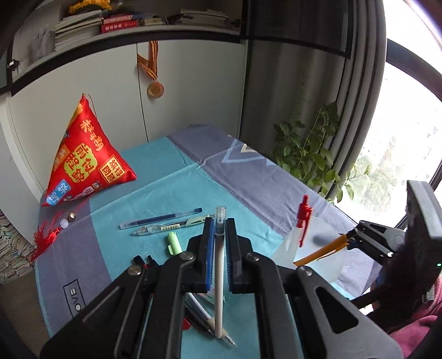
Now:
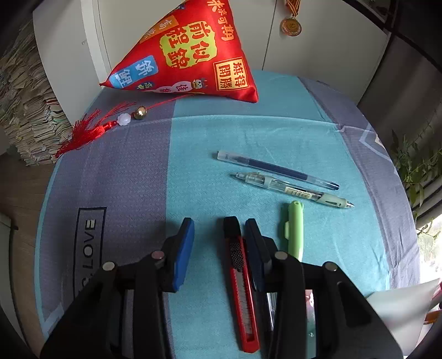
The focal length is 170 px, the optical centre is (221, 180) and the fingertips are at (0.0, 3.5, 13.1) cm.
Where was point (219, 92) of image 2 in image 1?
[110, 184]
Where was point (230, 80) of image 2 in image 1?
[112, 174]
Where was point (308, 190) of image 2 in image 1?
[177, 222]
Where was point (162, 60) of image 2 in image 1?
[70, 180]
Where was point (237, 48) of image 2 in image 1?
[108, 150]
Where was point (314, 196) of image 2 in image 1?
[181, 224]
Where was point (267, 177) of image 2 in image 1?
[149, 227]
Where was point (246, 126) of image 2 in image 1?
[131, 201]
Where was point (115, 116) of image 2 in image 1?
[58, 223]
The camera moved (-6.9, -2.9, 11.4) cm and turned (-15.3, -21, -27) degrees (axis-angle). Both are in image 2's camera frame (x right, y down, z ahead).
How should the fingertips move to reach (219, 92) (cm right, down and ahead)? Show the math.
In image 1: (110, 184)
Lens distortion: too large to triangulate
Depth by eye ≈ 21.2 cm
Right of the camera ≈ -0.3 cm
Down from the camera ≈ -12.1 cm
From the fingertips = (right, down, depth) - fingertips = (-0.3, -12.1, 21.2) - (0.0, 3.5, 13.1) = (-0.3, -15.6, 8.1) cm
Between the fingers? no
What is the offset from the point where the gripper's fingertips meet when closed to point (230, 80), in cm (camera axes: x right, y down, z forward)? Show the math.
In image 1: (112, 174)
Lens distortion: too large to triangulate
Depth by eye ≈ 19.1 cm
Right of the camera ≈ 1.1 cm
Down from the camera ≈ -12.9 cm
From the fingertips = (right, down, depth) - fingertips = (1.1, -12.9, 19.1) - (0.0, 3.5, 13.1) = (1.1, -16.4, 6.0) cm
Between the fingers? no
